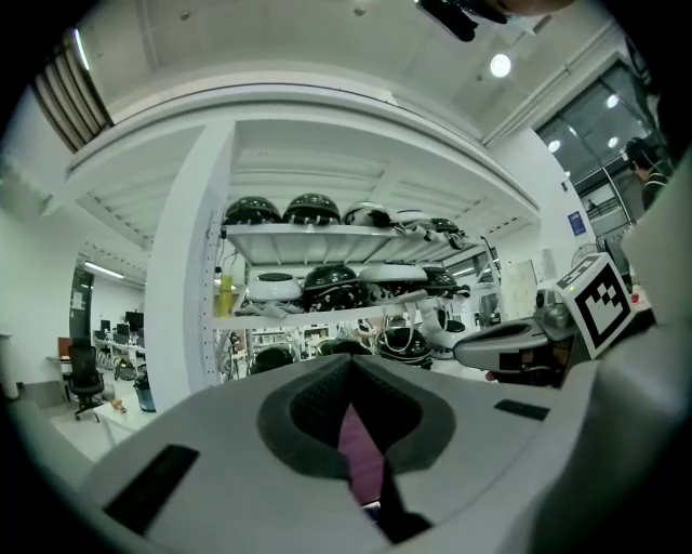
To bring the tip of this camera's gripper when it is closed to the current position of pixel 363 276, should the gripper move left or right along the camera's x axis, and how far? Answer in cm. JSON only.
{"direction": "right", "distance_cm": 8.8}

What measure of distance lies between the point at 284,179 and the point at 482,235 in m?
2.104

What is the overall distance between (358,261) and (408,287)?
68.3 centimetres

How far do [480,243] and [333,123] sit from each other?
1.452m

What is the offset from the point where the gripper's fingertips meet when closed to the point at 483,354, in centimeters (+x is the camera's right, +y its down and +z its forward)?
(12.6, 2.5, 1.4)

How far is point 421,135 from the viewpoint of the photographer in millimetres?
1166

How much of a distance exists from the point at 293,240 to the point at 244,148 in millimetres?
882

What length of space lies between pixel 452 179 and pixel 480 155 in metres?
0.590

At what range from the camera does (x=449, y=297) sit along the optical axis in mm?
851

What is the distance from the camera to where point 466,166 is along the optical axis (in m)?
1.292

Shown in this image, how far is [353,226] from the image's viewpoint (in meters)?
0.820

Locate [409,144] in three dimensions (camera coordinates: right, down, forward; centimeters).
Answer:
(49.3, -104.7, 106.0)

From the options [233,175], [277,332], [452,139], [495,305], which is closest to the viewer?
[233,175]

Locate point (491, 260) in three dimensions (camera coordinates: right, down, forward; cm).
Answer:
(124.1, -12.6, 114.3)

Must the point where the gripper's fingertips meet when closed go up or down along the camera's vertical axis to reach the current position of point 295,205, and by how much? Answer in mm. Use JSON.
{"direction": "up", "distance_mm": 395}

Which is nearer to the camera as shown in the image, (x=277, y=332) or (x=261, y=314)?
(x=261, y=314)

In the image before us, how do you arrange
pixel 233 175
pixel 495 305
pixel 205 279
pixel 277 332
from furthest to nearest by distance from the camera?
pixel 277 332 > pixel 495 305 > pixel 233 175 > pixel 205 279

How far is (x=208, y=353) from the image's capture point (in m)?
0.507

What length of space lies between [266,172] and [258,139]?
0.616m

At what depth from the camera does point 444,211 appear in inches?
98.79

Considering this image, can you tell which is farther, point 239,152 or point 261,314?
point 239,152

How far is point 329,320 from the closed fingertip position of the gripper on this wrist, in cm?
59.7

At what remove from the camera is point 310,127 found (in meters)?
0.872

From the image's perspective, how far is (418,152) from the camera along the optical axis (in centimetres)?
113.0

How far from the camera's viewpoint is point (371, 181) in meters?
1.785

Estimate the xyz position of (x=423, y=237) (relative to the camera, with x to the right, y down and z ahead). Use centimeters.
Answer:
(43.1, -21.3, 87.2)

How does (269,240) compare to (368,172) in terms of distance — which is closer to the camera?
(269,240)
